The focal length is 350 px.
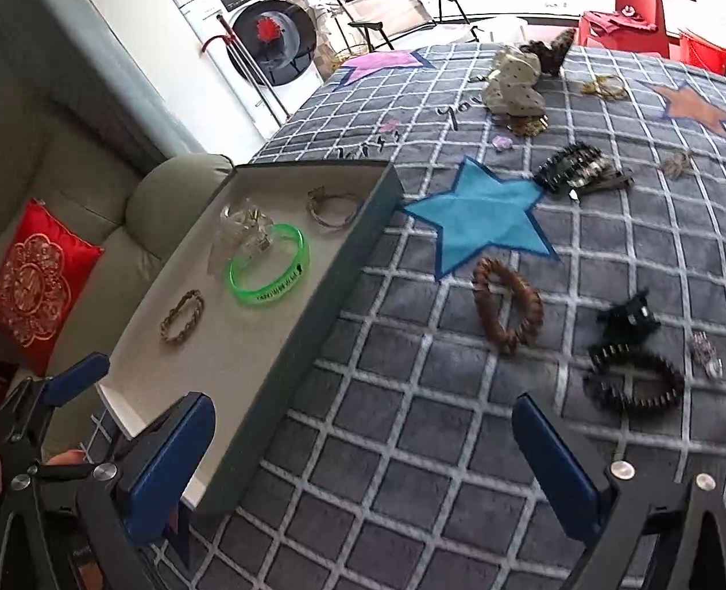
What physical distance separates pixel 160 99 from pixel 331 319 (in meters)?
0.968

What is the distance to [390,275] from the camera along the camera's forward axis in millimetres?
255

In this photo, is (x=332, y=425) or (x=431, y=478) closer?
(x=431, y=478)

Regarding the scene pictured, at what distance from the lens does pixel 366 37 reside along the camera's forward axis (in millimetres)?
1265

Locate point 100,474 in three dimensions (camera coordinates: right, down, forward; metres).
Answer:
(-0.065, 0.044, 0.061)

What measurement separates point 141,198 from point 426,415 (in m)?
0.848

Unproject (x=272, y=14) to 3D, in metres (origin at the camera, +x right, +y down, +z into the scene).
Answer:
(-0.447, -1.392, 1.305)

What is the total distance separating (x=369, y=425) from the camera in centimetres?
20.0

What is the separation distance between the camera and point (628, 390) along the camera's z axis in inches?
5.99

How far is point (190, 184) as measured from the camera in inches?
24.19

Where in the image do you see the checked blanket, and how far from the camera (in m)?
[429, 478], 0.171 m

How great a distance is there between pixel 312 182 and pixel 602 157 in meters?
0.273

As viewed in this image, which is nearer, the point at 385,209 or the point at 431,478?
the point at 431,478

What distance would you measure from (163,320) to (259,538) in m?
0.236

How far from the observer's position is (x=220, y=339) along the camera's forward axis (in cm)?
27.8

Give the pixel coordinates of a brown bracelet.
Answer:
(507, 311)

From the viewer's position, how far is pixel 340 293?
24.6 centimetres

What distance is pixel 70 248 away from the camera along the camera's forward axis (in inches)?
28.34
